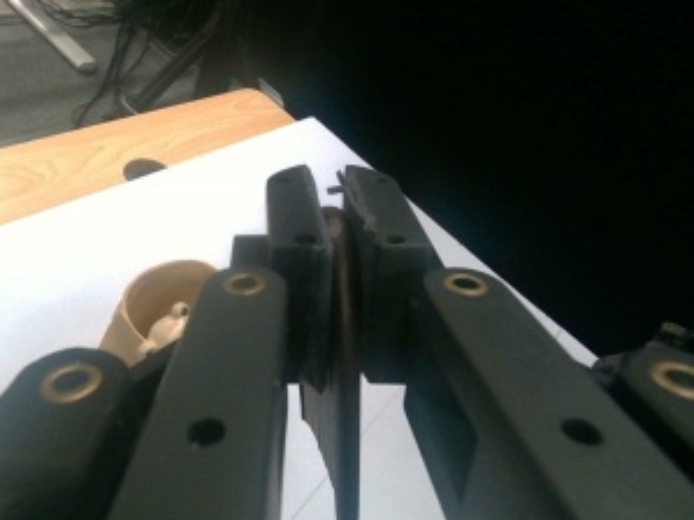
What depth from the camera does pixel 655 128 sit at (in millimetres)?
986

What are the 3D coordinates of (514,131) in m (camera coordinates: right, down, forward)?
(0.350, -0.273, 1.107)

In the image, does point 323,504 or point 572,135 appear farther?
point 572,135

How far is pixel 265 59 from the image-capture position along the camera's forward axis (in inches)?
60.37

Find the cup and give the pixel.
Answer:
(154,312)

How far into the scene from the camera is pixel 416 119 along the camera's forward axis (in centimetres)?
123.5

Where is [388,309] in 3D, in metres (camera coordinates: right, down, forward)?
(0.007, 0.009, 0.092)

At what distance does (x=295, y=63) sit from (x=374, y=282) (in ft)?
5.173

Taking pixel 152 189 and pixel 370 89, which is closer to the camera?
pixel 152 189

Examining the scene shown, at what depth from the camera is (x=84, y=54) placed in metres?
1.528

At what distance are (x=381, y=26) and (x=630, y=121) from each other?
607 mm

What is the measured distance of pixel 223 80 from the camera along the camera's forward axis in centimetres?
156.4

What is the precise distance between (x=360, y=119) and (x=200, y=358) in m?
1.340

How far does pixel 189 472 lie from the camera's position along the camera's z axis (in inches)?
1.92

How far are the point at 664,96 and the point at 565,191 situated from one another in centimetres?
23.1

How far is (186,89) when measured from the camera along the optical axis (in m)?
1.659

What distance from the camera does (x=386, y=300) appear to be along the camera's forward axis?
3.59 inches

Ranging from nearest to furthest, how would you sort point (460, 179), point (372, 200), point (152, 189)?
point (372, 200) → point (152, 189) → point (460, 179)
